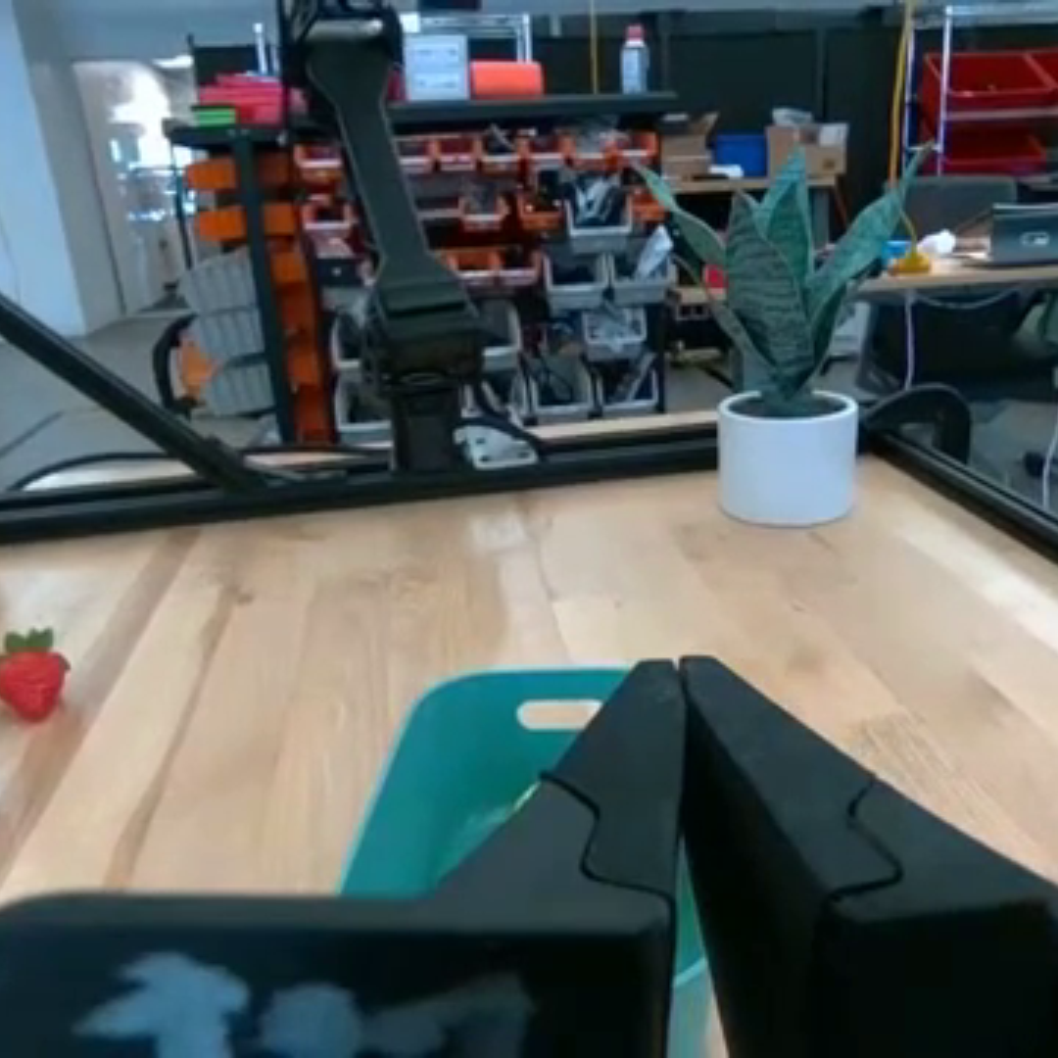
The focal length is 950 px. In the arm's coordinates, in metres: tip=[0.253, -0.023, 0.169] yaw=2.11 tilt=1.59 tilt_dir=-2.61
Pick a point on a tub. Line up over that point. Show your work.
Tub: at (489, 780)
Spot straight below the gripper: below the image
Error right in the image ≈ -0.056 m
Error up in the image ≈ 0.216 m
Image right, in the arm's axes = (cos(yaw), sin(yaw)) = (cos(2.11), sin(2.11)) = (-0.513, 0.858)
Image up, in the arm's axes = (-sin(yaw), cos(yaw)) = (-0.858, -0.513)
Move = error right × image right + error up × image up = -0.056 × (-0.513, 0.858) + 0.216 × (-0.858, -0.513) = (-0.157, -0.159) m
Target = tip + move = (0.253, -0.023) + (-0.157, -0.159) = (0.096, -0.182) m
Length of the move = √((-0.157)² + (-0.159)²) = 0.223 m
Already lined up (within 0.02 m)? 0.223 ≥ 0.02, so no
